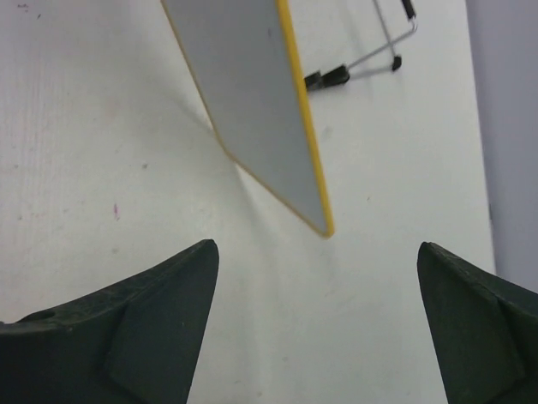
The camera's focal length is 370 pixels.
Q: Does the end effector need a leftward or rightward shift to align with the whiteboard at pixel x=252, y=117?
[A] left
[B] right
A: A
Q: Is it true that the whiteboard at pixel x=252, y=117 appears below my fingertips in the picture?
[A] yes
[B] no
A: B
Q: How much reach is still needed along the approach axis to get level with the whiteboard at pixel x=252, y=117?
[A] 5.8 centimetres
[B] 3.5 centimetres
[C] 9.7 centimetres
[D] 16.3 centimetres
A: D
